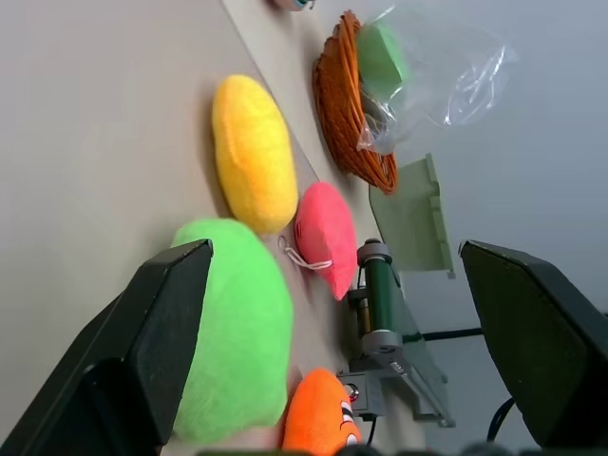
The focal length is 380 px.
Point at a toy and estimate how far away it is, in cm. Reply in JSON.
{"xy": [235, 391], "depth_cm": 15.3}
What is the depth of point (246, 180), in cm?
21.5
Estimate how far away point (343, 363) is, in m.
0.391
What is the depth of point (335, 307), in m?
0.407
